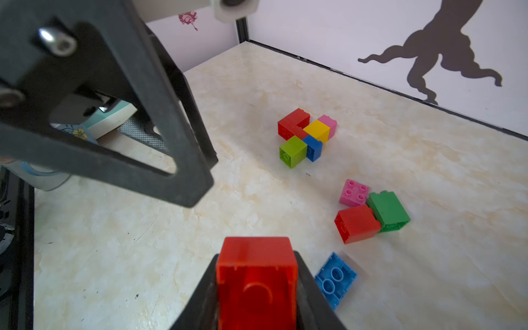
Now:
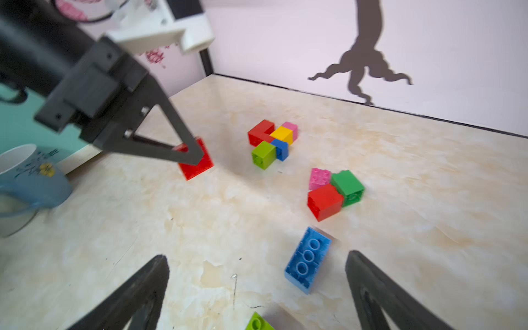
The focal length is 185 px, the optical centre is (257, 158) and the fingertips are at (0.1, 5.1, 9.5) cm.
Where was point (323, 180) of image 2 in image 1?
[359, 197]
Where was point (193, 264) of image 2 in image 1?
[206, 259]
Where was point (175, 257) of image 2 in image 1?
[190, 247]
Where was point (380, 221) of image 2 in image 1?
[420, 260]
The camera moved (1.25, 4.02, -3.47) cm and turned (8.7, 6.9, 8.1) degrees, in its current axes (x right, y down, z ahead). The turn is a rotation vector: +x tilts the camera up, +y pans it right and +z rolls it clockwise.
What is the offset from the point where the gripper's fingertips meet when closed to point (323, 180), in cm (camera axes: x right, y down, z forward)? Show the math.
Same point in image 1: (359, 197)
Lens distortion: small
Corrected for the turn = (359, 197) rotated by (-8.7, -6.9, -8.1) degrees = (341, 211)
Parallax in y = 211 - 180 = 31 px
Pixels from centre = 211 - 158 = 53 px
Depth = (focal length · move down - pixels from centre · move ahead) / parallax = (185 · 4.02 - 53 · (-3.47)) / 31 = (743.7 - (-183.91)) / 31 = 927.61 / 31 = 29.9 cm
Right of the camera ≈ 10.8 cm
Down from the camera ≈ 3.2 cm
Offset = (right, down, depth) - fingertips = (10.8, 3.2, 29.9) - (0.1, 5.1, 9.5) = (10.7, -1.9, 20.4) cm
Between the fingers? no
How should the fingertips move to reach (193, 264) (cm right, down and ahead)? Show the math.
Same point in image 1: (206, 259)
Lens distortion: small
Corrected for the turn = (206, 259) rotated by (-8.7, -6.9, -8.1) degrees = (193, 313)
Parallax in y = 313 - 264 = 49 px
Pixels from centre = 313 - 158 = 155 px
Depth = (focal length · move down - pixels from centre · move ahead) / parallax = (185 · 4.02 - 155 · (-3.47)) / 49 = (743.7 - (-537.85)) / 49 = 1281.55 / 49 = 26.2 cm
Right of the camera ≈ -9.0 cm
Down from the camera ≈ 14.0 cm
Offset = (right, down, depth) - fingertips = (-9.0, 14.0, 26.2) - (0.1, 5.1, 9.5) = (-9.1, 8.9, 16.7) cm
Between the fingers? no
